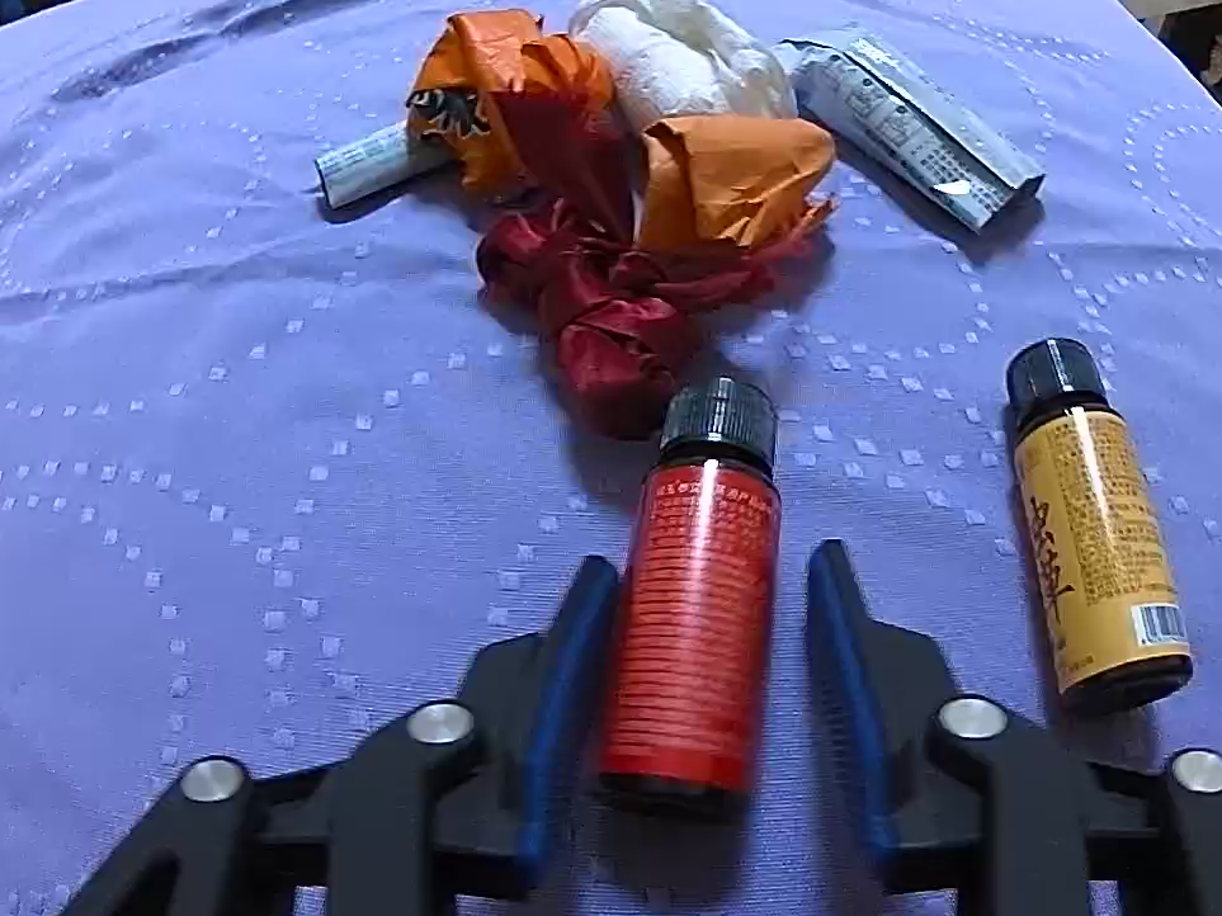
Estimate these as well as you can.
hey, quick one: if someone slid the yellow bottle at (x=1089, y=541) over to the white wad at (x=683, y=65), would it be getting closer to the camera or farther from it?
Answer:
farther
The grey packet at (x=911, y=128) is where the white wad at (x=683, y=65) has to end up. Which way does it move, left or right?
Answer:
right
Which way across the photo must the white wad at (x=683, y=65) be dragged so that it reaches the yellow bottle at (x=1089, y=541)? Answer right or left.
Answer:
right
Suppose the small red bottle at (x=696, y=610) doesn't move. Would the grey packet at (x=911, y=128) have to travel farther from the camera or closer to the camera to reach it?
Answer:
closer
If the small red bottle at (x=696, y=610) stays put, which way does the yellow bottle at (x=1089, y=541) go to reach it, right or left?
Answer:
left
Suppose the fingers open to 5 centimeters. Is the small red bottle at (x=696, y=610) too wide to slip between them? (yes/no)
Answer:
no
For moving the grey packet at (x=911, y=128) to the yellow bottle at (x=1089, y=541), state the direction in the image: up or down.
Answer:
down
